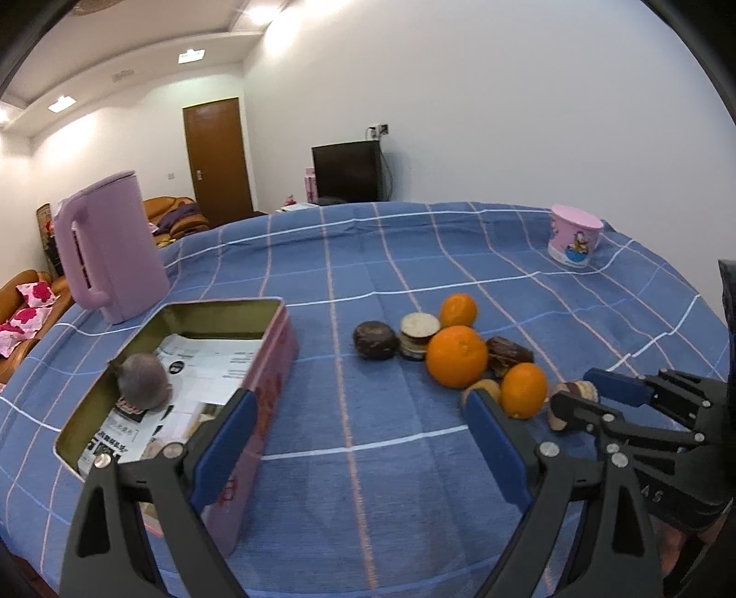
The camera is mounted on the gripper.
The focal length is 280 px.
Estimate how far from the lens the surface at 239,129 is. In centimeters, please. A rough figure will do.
327 centimeters
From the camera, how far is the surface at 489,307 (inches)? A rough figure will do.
11 inches
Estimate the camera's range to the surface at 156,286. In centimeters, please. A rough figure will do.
35 centimeters
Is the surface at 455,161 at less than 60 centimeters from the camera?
no
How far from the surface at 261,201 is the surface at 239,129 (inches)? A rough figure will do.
49 inches
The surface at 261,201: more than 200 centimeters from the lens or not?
yes
